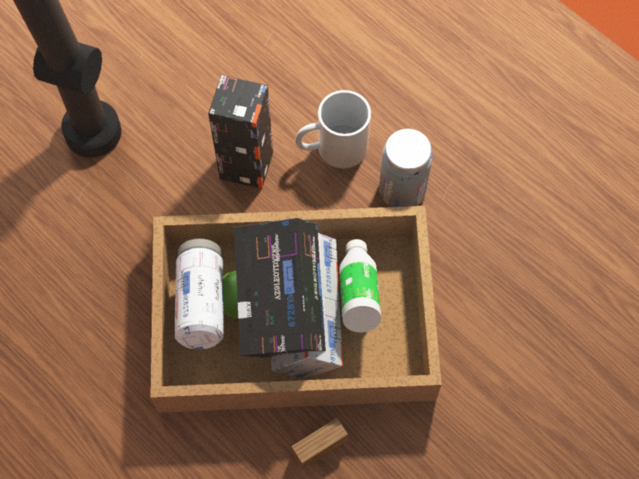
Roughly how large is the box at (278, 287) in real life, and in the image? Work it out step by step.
Real size ≈ 17.5 cm
Endpoints: (274, 221), (283, 355)
Size in pixels = √((283 - 274)² + (355 - 221)²) = 134 px
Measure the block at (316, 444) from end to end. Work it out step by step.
Real size ≈ 7.5 cm
Endpoints: (295, 458), (343, 428)
Size in pixels = √((343 - 295)² + (458 - 428)²) = 57 px
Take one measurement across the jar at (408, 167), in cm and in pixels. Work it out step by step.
Real size ≈ 6.8 cm
Endpoints: (381, 165), (429, 170)
Size in pixels = √((429 - 381)² + (170 - 165)²) = 48 px
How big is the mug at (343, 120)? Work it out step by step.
Real size ≈ 11.1 cm
Endpoints: (323, 158), (358, 94)
Size in pixels = √((358 - 323)² + (158 - 94)²) = 73 px
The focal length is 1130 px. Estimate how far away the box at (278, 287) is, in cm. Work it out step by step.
Distance from the camera = focal length · real size / size in pixels = 1130 · 17.5 / 134 = 147.6 cm
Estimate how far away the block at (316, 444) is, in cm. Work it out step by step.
Distance from the camera = focal length · real size / size in pixels = 1130 · 7.5 / 57 = 148.7 cm
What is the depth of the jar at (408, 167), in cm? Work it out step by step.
Distance from the camera = focal length · real size / size in pixels = 1130 · 6.8 / 48 = 160.1 cm
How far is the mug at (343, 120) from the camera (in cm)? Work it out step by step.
Distance from the camera = focal length · real size / size in pixels = 1130 · 11.1 / 73 = 171.8 cm
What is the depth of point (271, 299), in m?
1.473
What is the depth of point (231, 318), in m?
1.598
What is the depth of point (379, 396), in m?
1.521
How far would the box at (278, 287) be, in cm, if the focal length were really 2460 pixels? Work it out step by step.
Distance from the camera = focal length · real size / size in pixels = 2460 · 17.5 / 134 = 321.3 cm
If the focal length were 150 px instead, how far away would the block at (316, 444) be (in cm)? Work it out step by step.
Distance from the camera = focal length · real size / size in pixels = 150 · 7.5 / 57 = 19.7 cm
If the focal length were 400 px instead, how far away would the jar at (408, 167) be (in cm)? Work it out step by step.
Distance from the camera = focal length · real size / size in pixels = 400 · 6.8 / 48 = 56.7 cm
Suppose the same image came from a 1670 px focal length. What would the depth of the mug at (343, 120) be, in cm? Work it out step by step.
Distance from the camera = focal length · real size / size in pixels = 1670 · 11.1 / 73 = 253.9 cm
